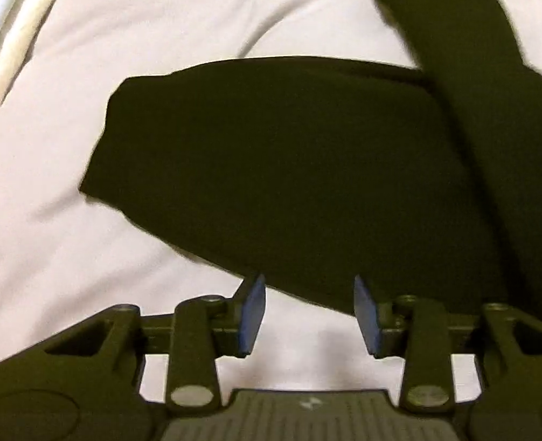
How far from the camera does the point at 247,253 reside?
0.265 metres

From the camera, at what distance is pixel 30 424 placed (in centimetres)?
5.2

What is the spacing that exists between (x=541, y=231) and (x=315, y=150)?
166mm

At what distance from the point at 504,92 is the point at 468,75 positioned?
2.9cm

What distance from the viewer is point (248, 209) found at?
268mm

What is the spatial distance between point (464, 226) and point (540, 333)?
0.589 ft

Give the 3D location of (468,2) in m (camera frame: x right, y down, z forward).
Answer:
(0.168, -0.188, 0.280)

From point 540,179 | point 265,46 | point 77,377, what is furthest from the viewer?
point 265,46

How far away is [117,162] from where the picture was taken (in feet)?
0.958

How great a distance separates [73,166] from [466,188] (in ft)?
1.006

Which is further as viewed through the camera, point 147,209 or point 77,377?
point 147,209

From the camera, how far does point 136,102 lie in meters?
0.295

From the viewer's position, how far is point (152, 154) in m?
0.287

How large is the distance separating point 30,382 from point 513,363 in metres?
0.092

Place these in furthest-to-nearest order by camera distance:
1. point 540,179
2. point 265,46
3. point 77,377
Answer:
point 265,46, point 540,179, point 77,377

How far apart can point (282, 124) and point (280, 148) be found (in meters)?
0.017

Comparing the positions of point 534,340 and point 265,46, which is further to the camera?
point 265,46

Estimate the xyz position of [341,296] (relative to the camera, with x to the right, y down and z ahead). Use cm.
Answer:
(4.4, 4.8, 24.8)

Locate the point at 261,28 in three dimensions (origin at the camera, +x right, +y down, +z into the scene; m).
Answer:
(-0.011, -0.158, 0.308)

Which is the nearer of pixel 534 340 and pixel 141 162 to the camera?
pixel 534 340

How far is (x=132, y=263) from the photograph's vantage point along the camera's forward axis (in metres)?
0.280

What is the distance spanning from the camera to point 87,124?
1.046 ft

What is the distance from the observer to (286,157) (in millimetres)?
267
